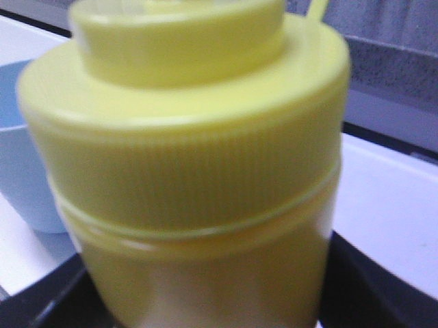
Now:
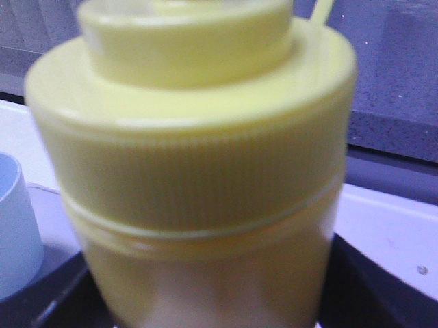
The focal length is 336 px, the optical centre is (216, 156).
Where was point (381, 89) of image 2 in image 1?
out of view
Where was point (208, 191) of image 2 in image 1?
moved
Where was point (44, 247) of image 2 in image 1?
hidden
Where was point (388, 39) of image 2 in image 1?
out of view
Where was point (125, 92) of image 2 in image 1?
moved
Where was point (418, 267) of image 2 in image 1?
out of view
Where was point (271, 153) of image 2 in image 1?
moved
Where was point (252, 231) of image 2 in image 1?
moved
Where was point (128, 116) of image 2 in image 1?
moved
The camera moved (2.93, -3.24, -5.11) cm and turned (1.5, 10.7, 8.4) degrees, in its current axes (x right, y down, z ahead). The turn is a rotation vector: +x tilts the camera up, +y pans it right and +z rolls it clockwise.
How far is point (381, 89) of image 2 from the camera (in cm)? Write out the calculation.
In image 1: out of view, so can't triangulate
Estimated depth ~ 37.0 cm
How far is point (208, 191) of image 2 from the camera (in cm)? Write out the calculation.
In image 1: it moved, so can't triangulate
Estimated depth ~ 5.7 cm
